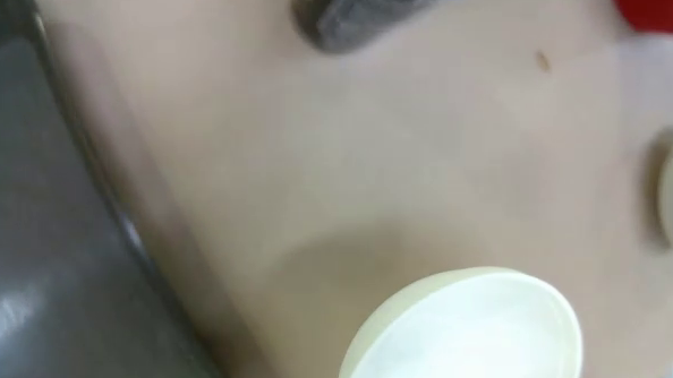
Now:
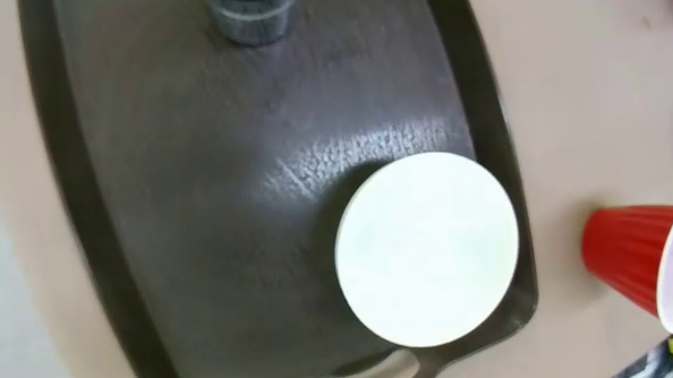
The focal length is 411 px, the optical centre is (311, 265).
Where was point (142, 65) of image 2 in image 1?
out of view
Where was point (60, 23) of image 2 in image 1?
out of view
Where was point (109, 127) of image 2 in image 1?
out of view
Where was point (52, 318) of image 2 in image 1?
out of view
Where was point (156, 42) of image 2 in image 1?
out of view
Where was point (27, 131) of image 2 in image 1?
out of view
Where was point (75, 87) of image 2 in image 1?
out of view
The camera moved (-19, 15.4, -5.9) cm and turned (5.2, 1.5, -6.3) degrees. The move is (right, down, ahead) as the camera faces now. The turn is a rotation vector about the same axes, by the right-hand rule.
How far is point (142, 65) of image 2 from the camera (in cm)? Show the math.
Match in image 1: out of view, so can't triangulate
Estimated depth ≈ 20.6 cm
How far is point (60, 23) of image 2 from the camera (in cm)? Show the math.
Match in image 1: out of view, so can't triangulate
Estimated depth ≈ 18.8 cm
